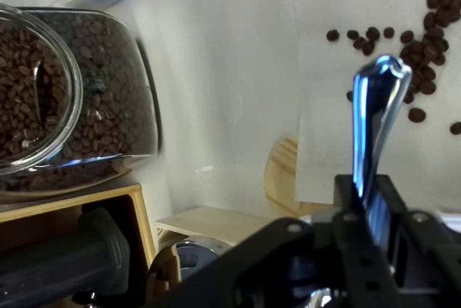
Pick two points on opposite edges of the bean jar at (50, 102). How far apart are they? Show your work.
Real size: about 15.6 cm
Edge pixels: (50, 8), (50, 196)
Size in pixels = 196 - 8 = 188 px
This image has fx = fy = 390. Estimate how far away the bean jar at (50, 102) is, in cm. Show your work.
Distance from the camera = focal length * real size / size in pixels = 390 * 15.6 / 188 = 32.4 cm
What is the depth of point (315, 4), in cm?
30.1
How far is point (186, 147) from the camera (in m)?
0.401
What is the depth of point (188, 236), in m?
0.320
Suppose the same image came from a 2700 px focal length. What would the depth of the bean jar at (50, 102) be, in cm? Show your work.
Distance from the camera = focal length * real size / size in pixels = 2700 * 15.6 / 188 = 224.0 cm
